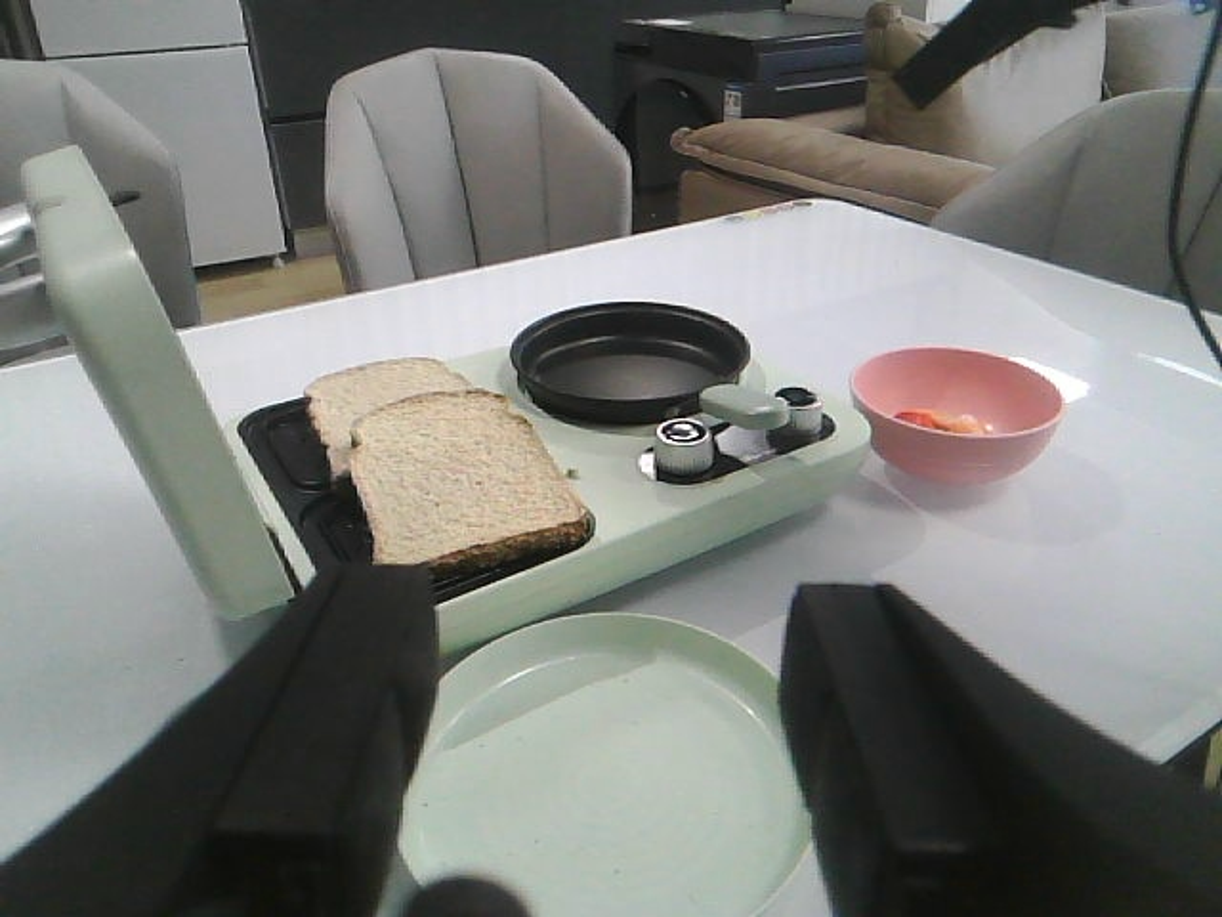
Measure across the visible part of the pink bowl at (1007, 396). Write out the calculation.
Physical span ≈ 12.1 cm
Opposite edges: (865, 415), (1060, 415)
Span in the image = 1060 - 865 = 195 px
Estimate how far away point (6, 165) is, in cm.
149.0
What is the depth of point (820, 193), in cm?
177.3
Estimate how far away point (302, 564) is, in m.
0.470
